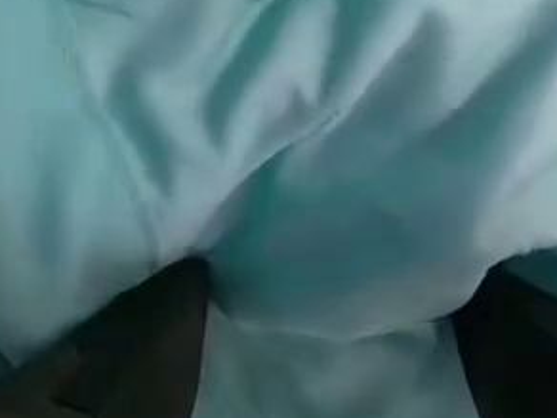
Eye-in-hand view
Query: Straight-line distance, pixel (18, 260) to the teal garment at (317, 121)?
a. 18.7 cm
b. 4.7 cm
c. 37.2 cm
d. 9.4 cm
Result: b.
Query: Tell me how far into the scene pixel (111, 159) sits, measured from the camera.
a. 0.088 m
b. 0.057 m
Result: a.
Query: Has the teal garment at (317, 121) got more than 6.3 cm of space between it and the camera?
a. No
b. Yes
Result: b.
